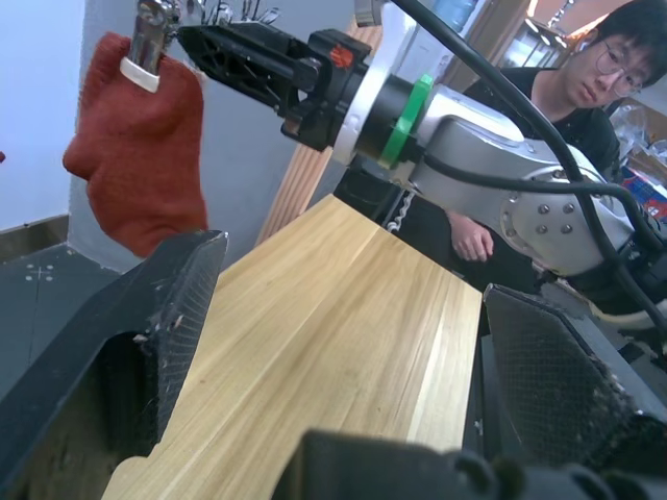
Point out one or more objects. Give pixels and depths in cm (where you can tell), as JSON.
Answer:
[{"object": "metal clip", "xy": [152, 26]}, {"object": "brick red sock", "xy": [141, 156]}, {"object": "light wooden table", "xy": [312, 314], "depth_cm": 43.5}]

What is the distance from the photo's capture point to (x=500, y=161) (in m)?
0.191

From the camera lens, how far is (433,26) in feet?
0.527

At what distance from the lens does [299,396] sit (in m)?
0.355

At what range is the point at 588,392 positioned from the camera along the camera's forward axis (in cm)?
6.6

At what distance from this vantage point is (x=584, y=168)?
7.51 inches

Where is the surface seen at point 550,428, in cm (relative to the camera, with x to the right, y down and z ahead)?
(3.9, 3.2, 7.2)

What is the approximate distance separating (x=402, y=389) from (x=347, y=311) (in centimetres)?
10.2

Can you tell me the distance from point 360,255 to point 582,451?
50.8 centimetres

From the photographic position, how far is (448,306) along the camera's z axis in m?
0.564

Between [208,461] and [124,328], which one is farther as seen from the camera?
[208,461]

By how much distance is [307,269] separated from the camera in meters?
0.491

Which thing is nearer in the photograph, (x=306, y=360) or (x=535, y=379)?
(x=535, y=379)

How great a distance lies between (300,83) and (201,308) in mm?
141

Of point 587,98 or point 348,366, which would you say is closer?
point 348,366

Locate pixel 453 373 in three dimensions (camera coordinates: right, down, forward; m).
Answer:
(0.138, 0.140, 0.469)

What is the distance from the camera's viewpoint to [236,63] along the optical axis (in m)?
0.188

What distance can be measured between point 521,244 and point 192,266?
19.2cm
